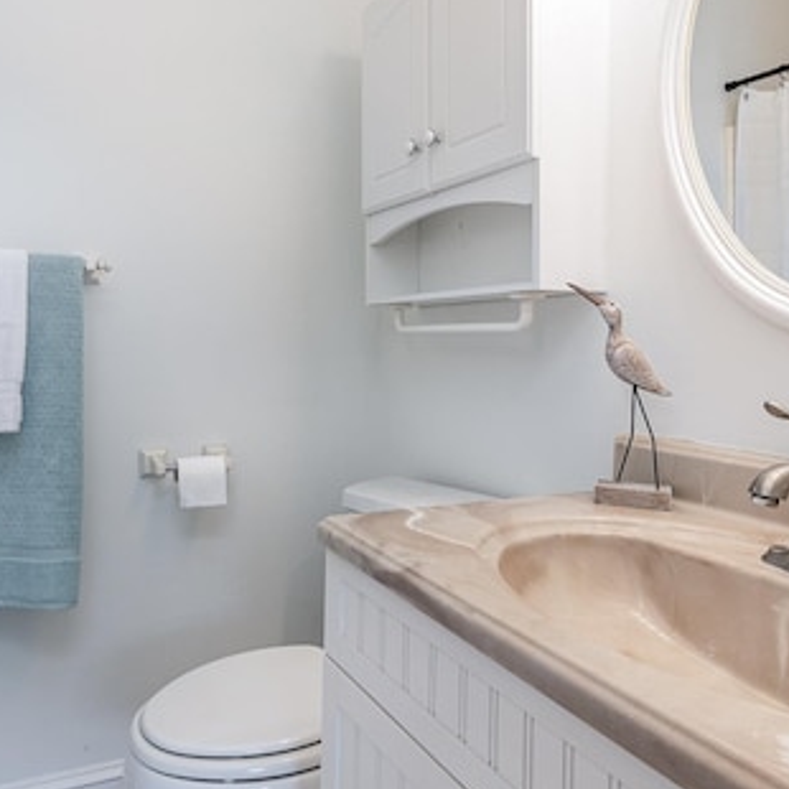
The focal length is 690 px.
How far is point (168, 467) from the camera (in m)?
1.68
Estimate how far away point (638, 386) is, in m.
1.06
